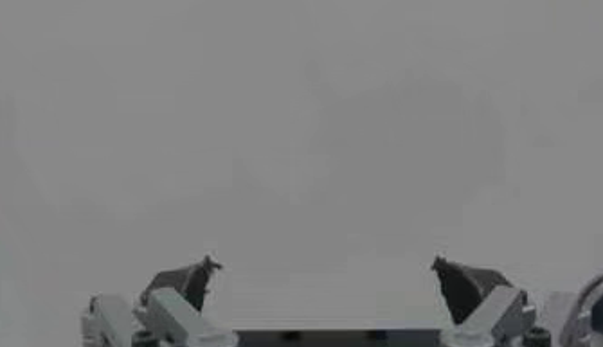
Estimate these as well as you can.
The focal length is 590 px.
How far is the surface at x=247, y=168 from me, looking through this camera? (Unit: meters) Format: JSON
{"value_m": 0.686}
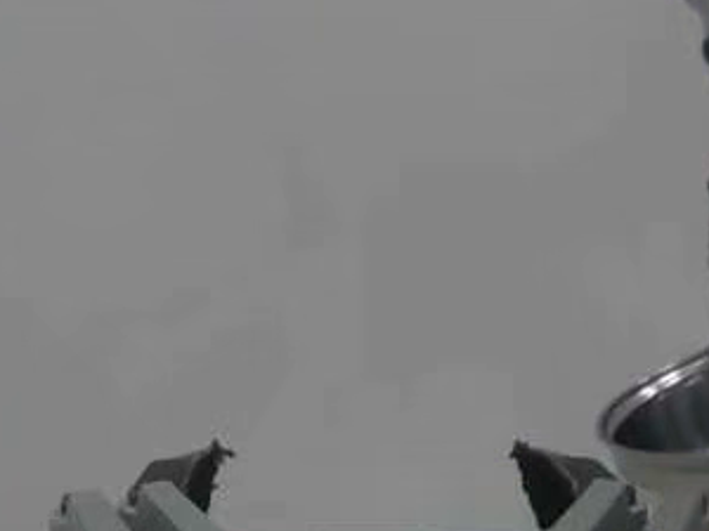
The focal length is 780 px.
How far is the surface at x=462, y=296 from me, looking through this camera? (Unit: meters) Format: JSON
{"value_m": 0.734}
